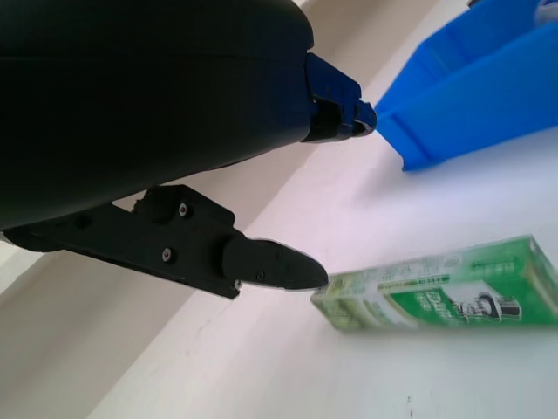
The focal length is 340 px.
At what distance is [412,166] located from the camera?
1.184ft

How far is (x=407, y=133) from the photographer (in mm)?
334

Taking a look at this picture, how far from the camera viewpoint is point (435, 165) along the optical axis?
33.9cm
